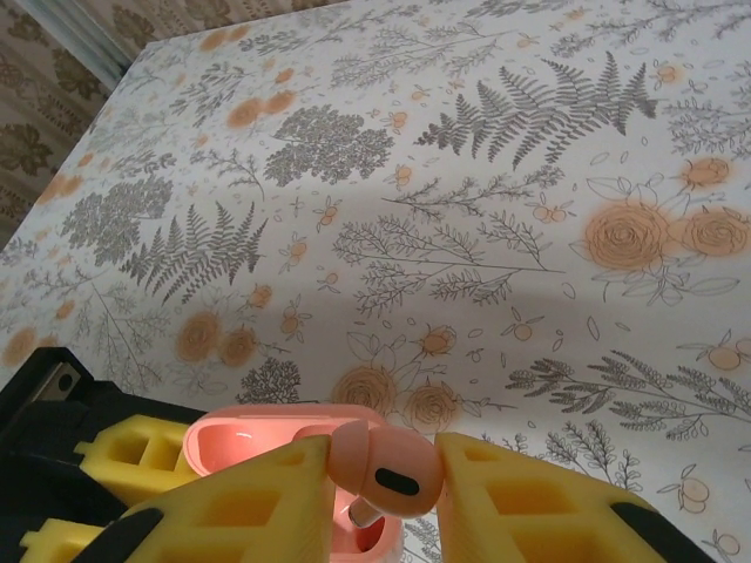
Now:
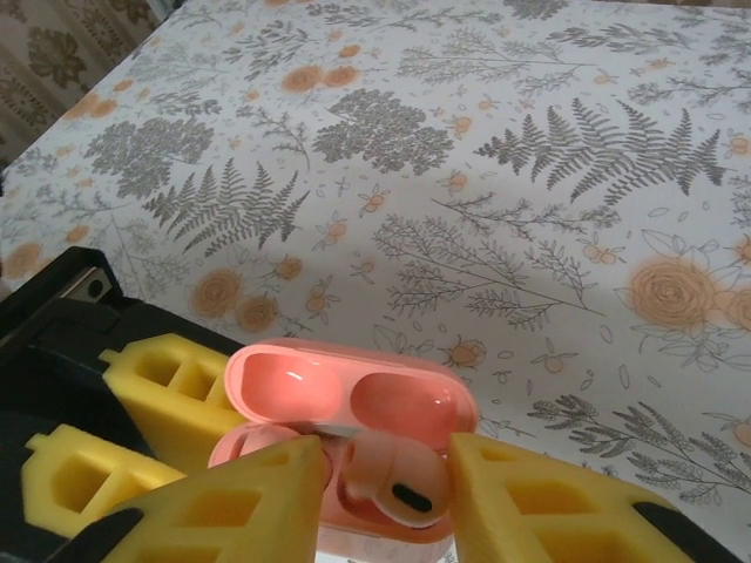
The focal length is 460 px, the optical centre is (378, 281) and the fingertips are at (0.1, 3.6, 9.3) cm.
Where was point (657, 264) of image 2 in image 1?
[607, 210]
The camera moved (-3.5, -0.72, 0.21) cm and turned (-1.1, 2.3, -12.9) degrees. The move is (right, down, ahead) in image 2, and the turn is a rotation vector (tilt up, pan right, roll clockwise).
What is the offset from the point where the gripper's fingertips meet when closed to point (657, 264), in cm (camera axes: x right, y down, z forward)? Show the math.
Same point in image 1: (607, 210)
Lens distortion: small
Without the rotation = (607, 210) rotated by (1.1, -2.3, 12.9) degrees = (596, 253)
Shift in x = 596 - 657 = -61 px
Pixels from centre = 596 - 378 = 218 px
Depth = (focal length * move right - pixels from centre * move ahead) / shift = (460 * (-3.5) - 218 * 0.21) / (-61) = (-1610 - 45.78) / (-61) = -1655.78 / (-61) = 27.1 cm
Right of the camera ≈ 16.6 cm
Down from the camera ≈ -1.0 cm
Offset = (right, down, depth) - fingertips = (16.6, -1.0, 27.1) - (0.1, 3.6, 9.3) = (16.5, -4.6, 17.8) cm
Would closing now pinch that exact spot? no
